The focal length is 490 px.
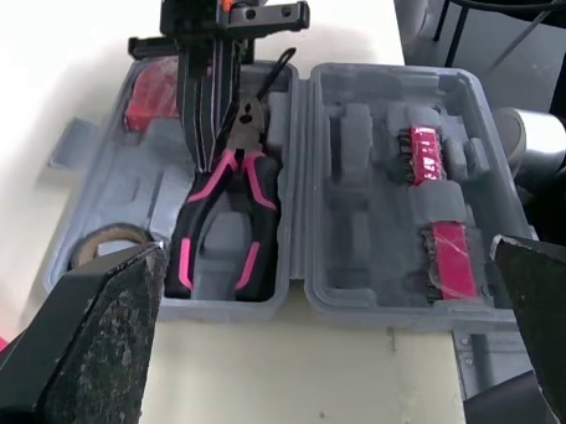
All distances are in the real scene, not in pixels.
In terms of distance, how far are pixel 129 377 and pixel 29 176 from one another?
0.256 metres

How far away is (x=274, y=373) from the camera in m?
0.225

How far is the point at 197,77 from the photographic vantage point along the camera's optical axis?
0.263m

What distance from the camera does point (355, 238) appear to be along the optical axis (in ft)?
0.849

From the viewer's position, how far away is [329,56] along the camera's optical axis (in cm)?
37.7

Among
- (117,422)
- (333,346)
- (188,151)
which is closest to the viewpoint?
(117,422)

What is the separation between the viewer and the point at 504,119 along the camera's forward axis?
1.293 feet

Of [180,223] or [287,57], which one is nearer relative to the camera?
[180,223]

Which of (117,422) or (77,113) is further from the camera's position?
(77,113)

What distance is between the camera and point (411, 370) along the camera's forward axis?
0.745ft

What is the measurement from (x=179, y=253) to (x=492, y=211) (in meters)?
0.171

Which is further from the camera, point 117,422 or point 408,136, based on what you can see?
point 408,136

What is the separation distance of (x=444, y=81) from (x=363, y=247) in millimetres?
155

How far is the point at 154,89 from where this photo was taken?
0.322 m

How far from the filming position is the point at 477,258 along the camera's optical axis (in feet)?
0.827

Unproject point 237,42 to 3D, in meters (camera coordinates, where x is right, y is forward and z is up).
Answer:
(-0.023, 0.261, 0.091)

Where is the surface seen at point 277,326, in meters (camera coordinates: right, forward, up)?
(-0.002, 0.238, -0.055)

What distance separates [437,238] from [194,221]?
0.412 feet

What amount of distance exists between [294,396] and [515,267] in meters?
0.148

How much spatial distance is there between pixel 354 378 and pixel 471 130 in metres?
0.180

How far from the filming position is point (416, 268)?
249 millimetres

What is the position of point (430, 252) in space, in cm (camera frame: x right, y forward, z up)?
(7.5, 24.8, -2.0)

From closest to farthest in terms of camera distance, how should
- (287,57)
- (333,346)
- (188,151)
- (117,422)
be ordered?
(117,422) → (333,346) → (188,151) → (287,57)
